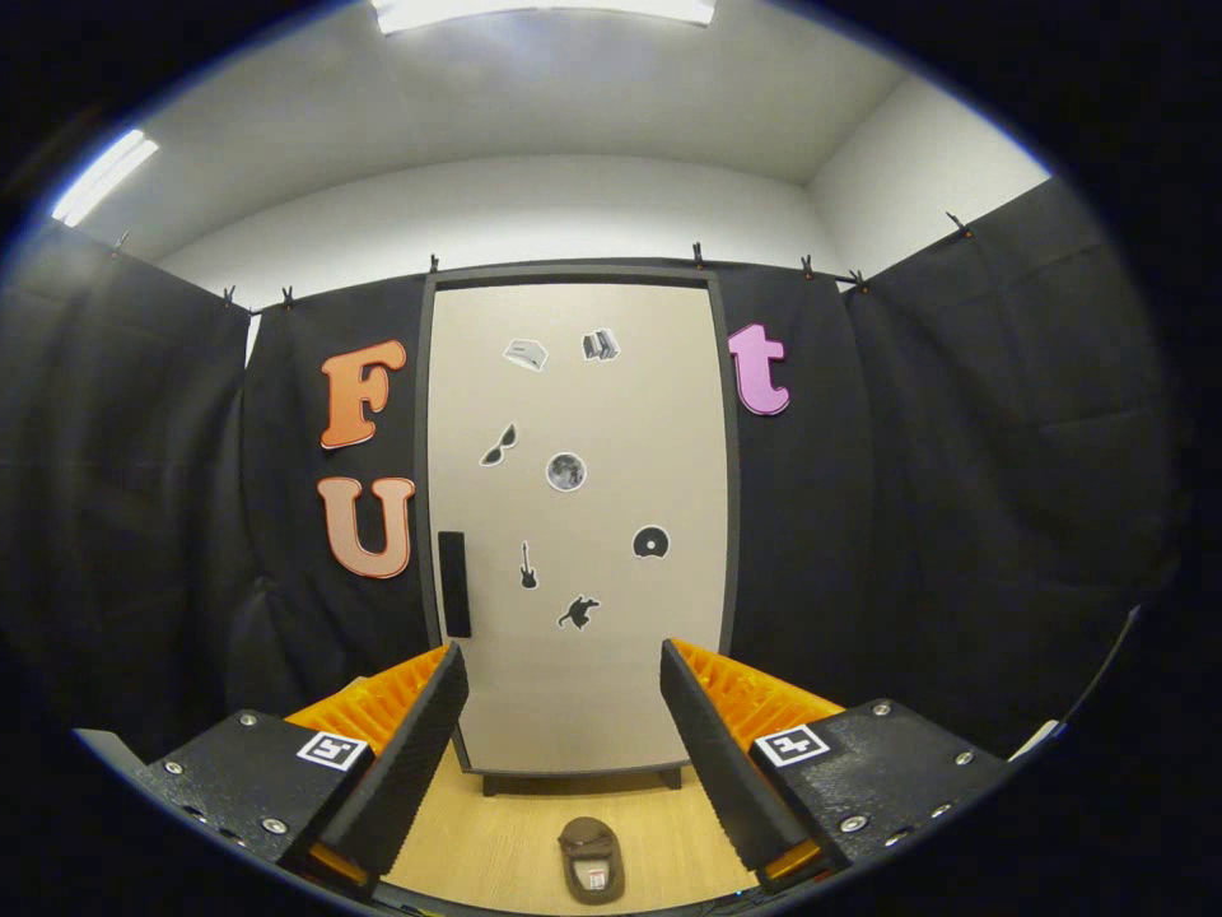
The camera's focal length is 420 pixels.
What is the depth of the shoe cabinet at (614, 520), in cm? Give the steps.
Actual span ≈ 33.2 cm
Edges: (427, 523), (738, 519)
Span in pixels = √((738 − 427)² + (523 − 519)²) = 311 px
Depth = focal length × actual span / span in pixels = 420 × 33.2 / 311 = 44.8 cm
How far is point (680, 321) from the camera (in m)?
0.42
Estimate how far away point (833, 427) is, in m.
0.95
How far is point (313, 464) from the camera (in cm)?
97.0
